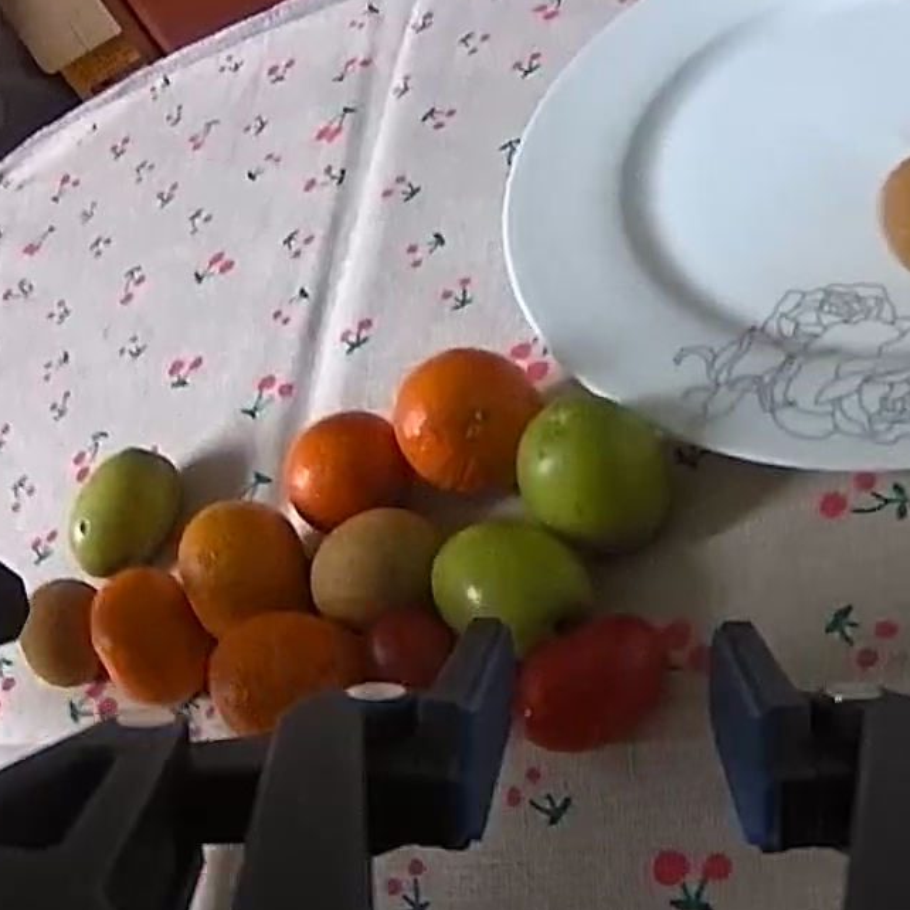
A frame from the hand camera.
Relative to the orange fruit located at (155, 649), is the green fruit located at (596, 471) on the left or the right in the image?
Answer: Right.
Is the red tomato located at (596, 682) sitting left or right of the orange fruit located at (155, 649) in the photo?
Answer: Right.
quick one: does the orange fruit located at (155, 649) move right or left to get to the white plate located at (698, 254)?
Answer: Right.
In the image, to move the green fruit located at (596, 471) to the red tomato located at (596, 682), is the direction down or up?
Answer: Down.
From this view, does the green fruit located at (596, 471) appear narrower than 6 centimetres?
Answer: Yes.
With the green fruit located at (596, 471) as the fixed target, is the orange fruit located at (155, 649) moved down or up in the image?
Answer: Up.
